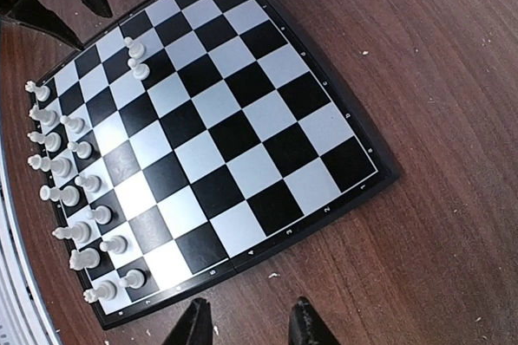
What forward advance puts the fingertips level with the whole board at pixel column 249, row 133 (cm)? About 15.0 centimeters along the axis.
